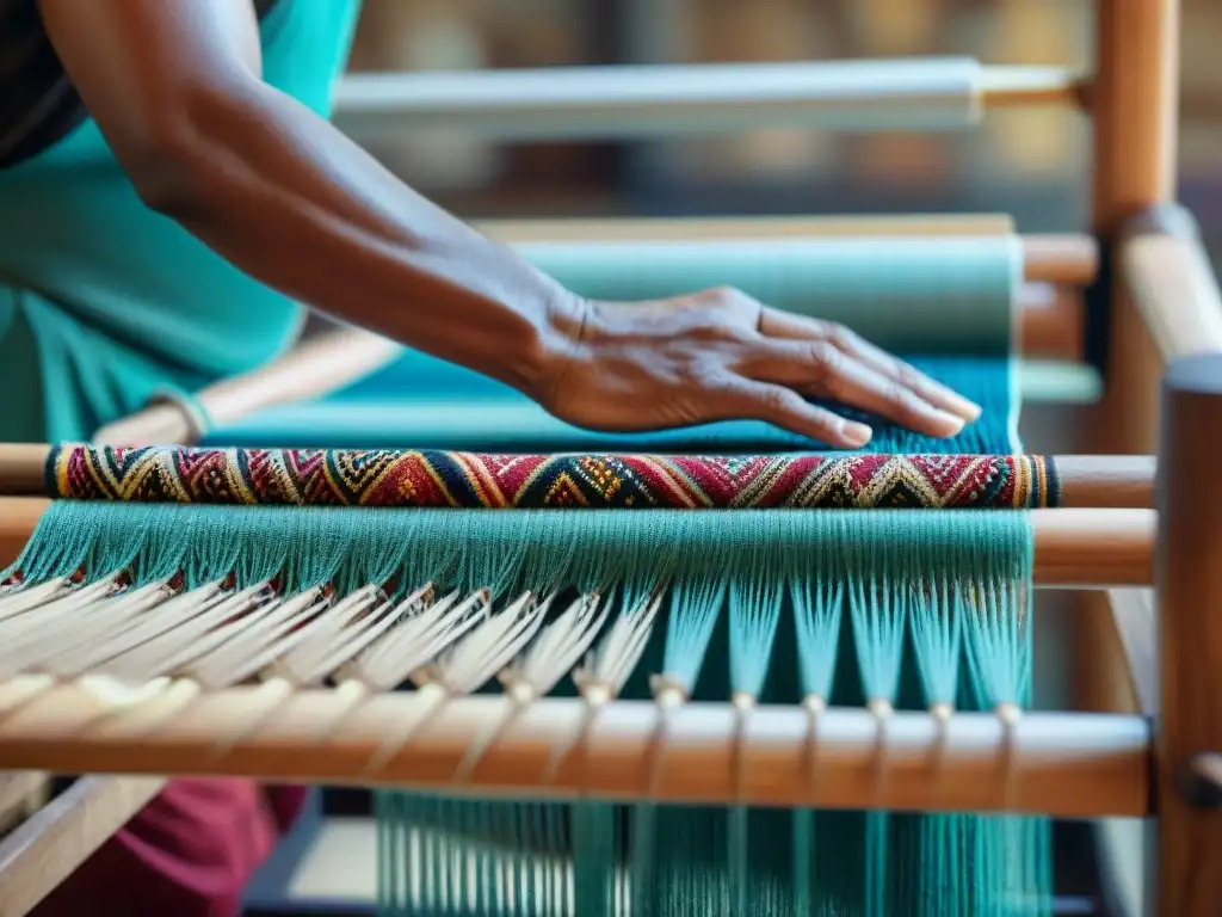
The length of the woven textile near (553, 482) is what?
about 0.412 m

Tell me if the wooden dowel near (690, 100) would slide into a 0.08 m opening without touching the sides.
yes

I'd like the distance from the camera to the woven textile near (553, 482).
about 0.849 m

